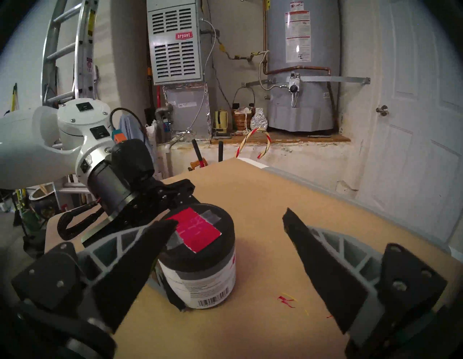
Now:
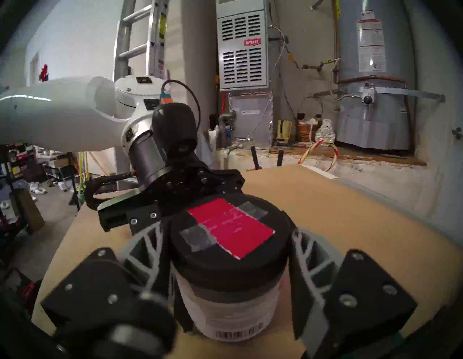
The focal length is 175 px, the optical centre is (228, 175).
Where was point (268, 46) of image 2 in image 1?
[200, 39]
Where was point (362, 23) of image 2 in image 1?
[290, 15]
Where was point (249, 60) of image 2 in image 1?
[181, 53]
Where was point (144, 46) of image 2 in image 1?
[72, 45]
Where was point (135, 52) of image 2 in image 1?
[63, 52]
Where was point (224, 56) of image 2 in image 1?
[156, 49]
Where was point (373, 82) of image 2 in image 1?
[298, 72]
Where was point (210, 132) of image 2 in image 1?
[147, 128]
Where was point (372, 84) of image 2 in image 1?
[297, 74]
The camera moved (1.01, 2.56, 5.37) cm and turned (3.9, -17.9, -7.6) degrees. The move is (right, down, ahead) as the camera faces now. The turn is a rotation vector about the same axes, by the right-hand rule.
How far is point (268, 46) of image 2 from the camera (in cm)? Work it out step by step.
In image 1: (200, 39)
Lens distortion: too large to triangulate
Depth: about 105.9 cm
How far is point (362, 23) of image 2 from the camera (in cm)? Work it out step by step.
In image 1: (290, 15)
Lens distortion: too large to triangulate
Depth: about 90.4 cm
